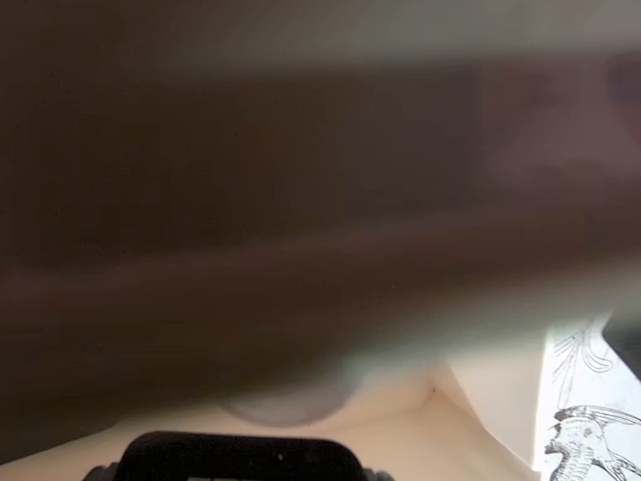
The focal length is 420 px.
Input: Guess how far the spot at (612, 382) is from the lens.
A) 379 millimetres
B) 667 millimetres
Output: A
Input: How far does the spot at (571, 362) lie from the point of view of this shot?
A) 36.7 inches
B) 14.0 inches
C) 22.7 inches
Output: B
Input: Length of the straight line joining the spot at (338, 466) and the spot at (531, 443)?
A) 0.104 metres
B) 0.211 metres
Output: A
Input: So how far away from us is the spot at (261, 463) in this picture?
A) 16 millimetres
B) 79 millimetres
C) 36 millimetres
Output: B
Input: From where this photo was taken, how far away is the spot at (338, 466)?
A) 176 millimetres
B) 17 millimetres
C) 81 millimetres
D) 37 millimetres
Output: C
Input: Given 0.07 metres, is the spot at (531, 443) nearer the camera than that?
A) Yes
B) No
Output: B
